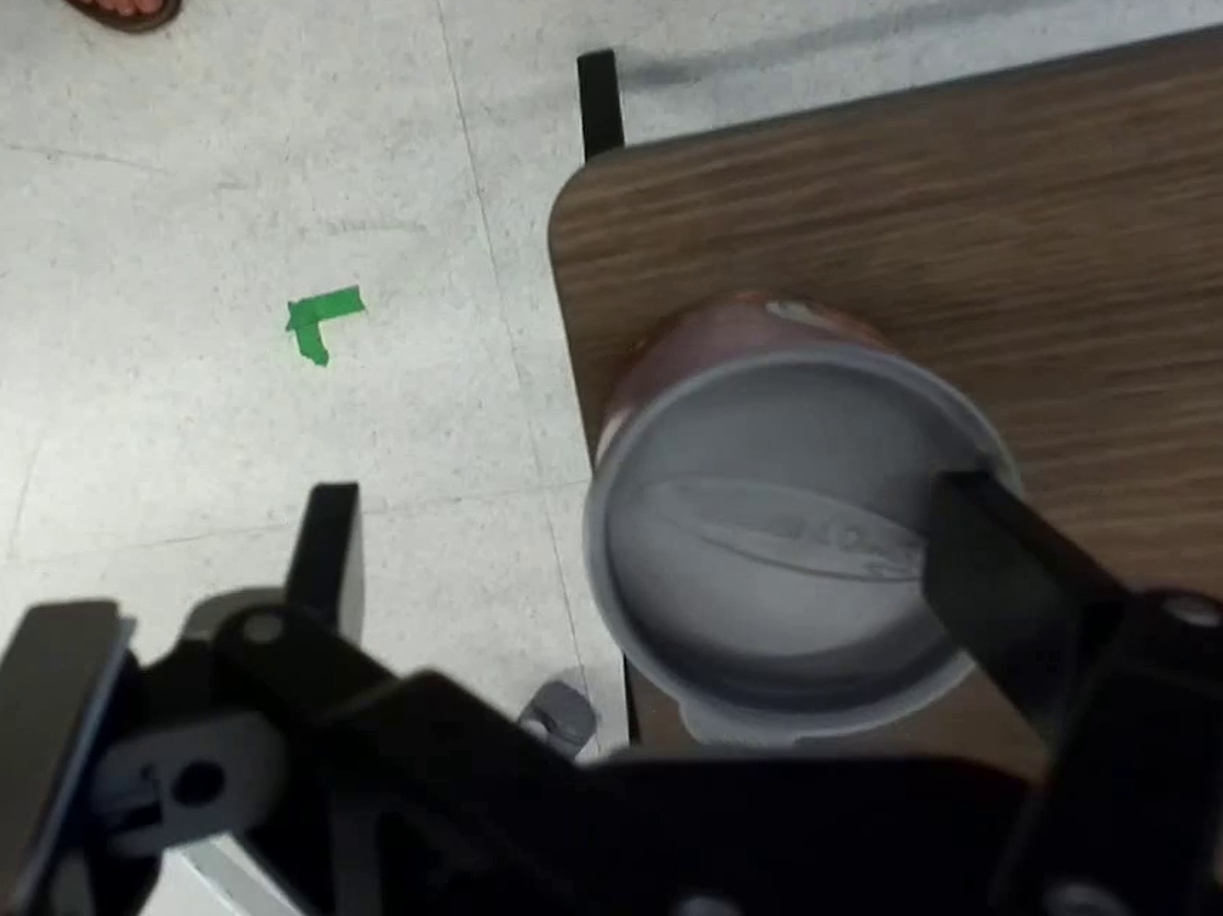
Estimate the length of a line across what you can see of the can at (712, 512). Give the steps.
Real span: about 4.9 cm
Edges: (591, 480), (921, 567)
Span in pixels = sqrt((921 - 591)^2 + (567 - 480)^2) = 341 px
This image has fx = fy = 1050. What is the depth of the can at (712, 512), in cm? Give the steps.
Distance from the camera = focal length * real span / span in pixels = 1050 * 4.9 / 341 = 15.1 cm
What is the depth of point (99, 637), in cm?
11.0
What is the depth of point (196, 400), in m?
1.009
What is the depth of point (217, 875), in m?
1.063
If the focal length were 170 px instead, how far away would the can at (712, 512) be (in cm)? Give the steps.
Distance from the camera = focal length * real span / span in pixels = 170 * 4.9 / 341 = 2.4 cm
